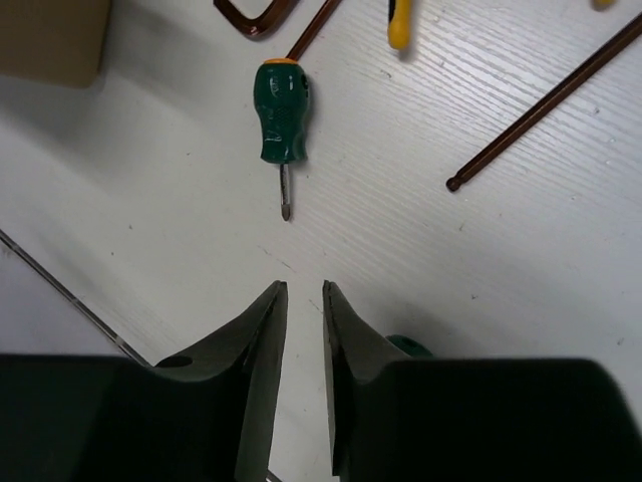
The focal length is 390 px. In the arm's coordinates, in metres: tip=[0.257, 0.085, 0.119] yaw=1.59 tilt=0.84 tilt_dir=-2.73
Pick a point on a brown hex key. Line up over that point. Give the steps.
Brown hex key: pixel (623, 39)
Spot straight below the gripper: (378, 252)
Gap right in the image ≈ 0.116 m
Gap up in the image ≈ 0.110 m
Image right, in the arm's axes = (cos(yaw), sin(yaw)) = (cos(1.59), sin(1.59)) = (-0.019, 1.000)
Image up, in the arm's axes = (-sin(yaw), cos(yaw)) = (-1.000, -0.019)
Move = gap right × image right + gap up × image up = 0.116 × (-0.019, 1.000) + 0.110 × (-1.000, -0.019) = (-0.112, 0.114) m
Goal = tip + move = (0.257, 0.085) + (-0.112, 0.114) = (0.145, 0.199) m
Length of the move = √((-0.112)² + 0.114²) = 0.160 m
Lined up already (within 0.02 m)? 0.160 ≥ 0.02, so no
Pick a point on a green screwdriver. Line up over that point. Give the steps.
Green screwdriver: pixel (282, 89)
Spot straight below the gripper: (378, 252)
Gap right in the image ≈ -0.052 m
Gap up in the image ≈ 0.096 m
Image right, in the arm's axes = (cos(yaw), sin(yaw)) = (cos(1.59), sin(1.59)) = (-0.019, 1.000)
Image up, in the arm's axes = (-sin(yaw), cos(yaw)) = (-1.000, -0.019)
Move = gap right × image right + gap up × image up = -0.052 × (-0.019, 1.000) + 0.096 × (-1.000, -0.019) = (-0.095, -0.054) m
Goal = tip + move = (0.257, 0.085) + (-0.095, -0.054) = (0.162, 0.031) m
Length of the move = √((-0.095)² + (-0.054)²) = 0.109 m
Lined up already (within 0.02 m)? 0.109 ≥ 0.02, so no
